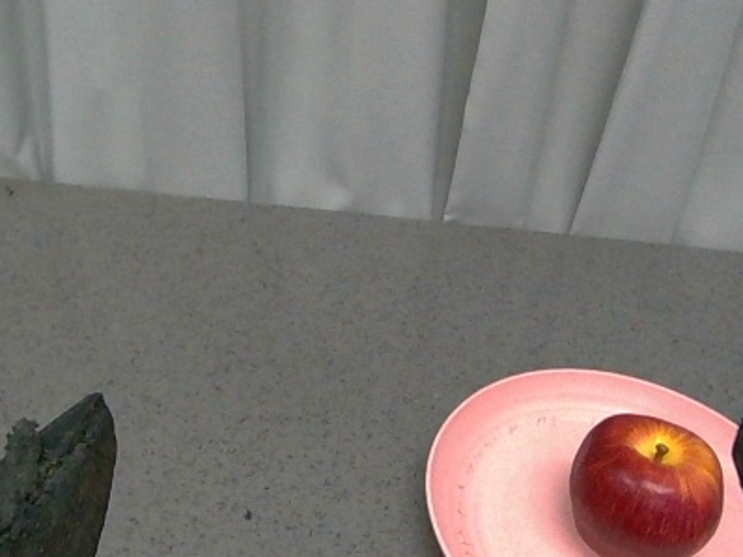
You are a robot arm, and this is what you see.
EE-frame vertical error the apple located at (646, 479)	Down 0.21 m
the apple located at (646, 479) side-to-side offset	Right 0.14 m
